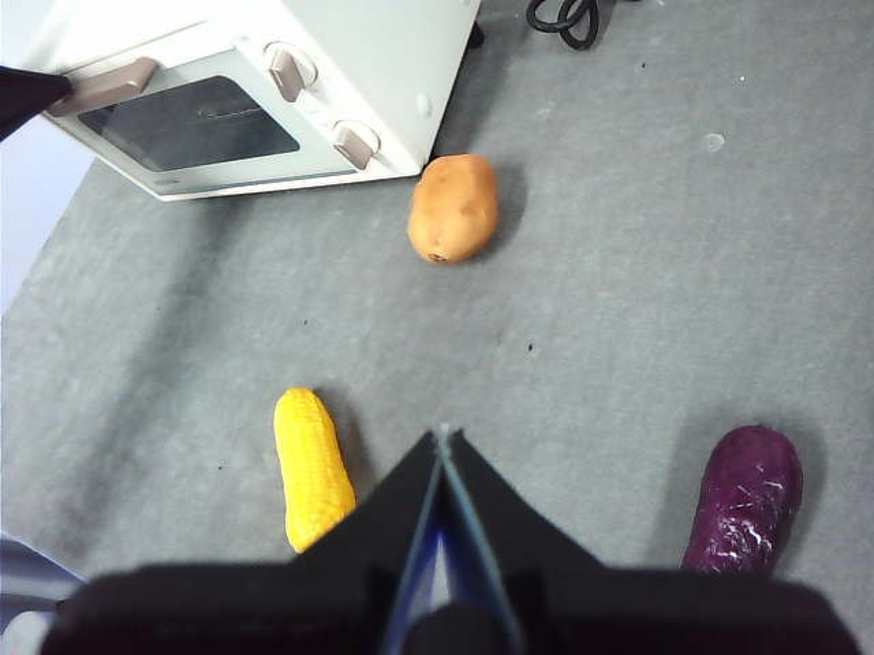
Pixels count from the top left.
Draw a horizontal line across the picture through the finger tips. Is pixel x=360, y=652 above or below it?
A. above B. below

B

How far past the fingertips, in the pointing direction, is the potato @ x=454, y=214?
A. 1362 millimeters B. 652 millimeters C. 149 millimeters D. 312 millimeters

D

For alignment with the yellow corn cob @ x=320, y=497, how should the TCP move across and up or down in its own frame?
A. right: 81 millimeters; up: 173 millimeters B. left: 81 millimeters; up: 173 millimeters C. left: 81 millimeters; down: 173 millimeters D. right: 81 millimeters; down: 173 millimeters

C

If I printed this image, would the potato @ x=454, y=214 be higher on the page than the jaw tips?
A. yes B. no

A

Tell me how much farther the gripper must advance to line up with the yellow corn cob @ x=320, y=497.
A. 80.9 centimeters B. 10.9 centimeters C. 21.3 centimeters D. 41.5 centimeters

C

